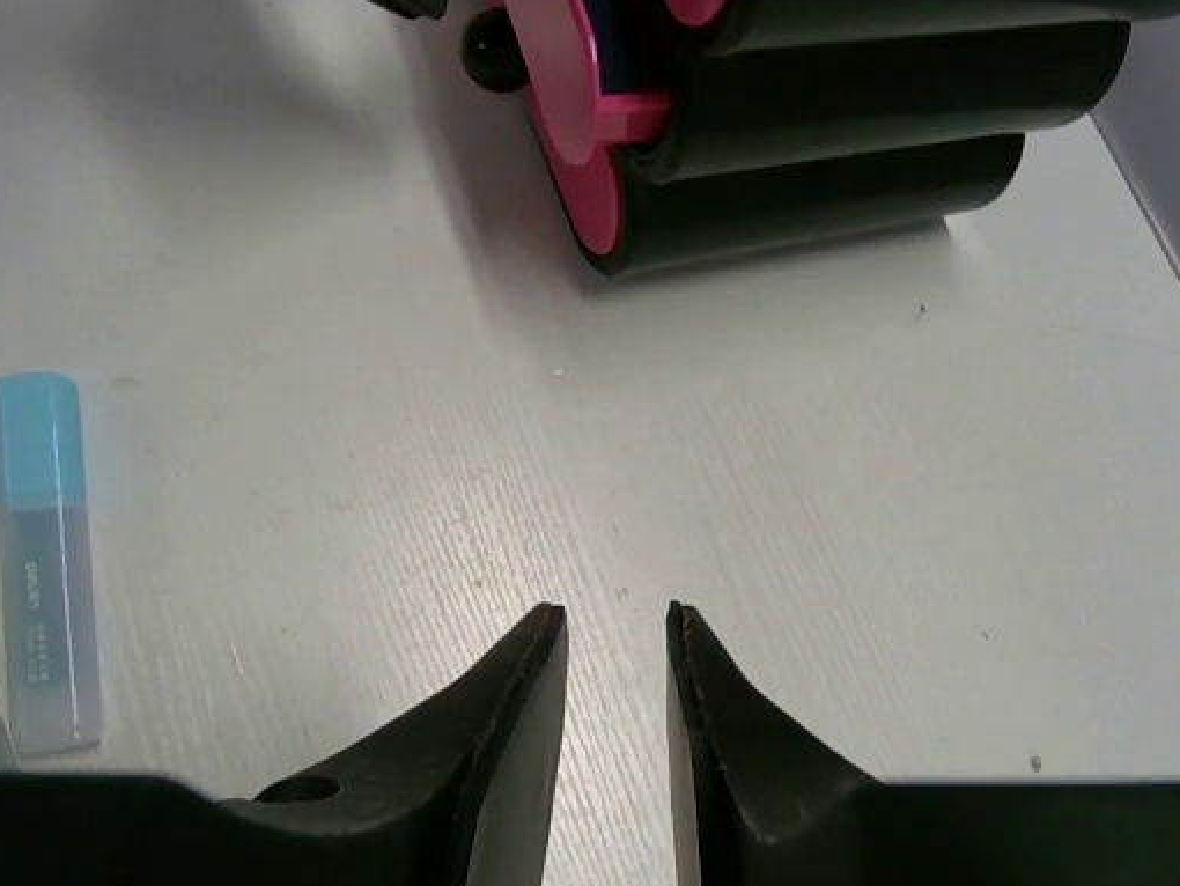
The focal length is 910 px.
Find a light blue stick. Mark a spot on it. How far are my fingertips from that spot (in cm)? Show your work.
Where the fingertips would meet: at (614, 628), depth ≈ 14.9 cm
Light blue stick: at (40, 549), depth ≈ 27.6 cm
Forward = object depth - fingertip depth = 27.6 - 14.9 = 12.7 cm
Right of the fingertips ≈ -18.2 cm
Down from the fingertips ≈ -1.0 cm
Distance = sqrt(forward^2 + right^2 + down^2) = sqrt(12.7^2 + (-18.2)^2 + (-1.0)^2) = 22.2 cm
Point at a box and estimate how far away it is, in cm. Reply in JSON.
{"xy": [838, 98], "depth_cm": 30.1}
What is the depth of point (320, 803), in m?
0.07
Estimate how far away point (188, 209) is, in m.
0.33
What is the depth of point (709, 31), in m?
0.24
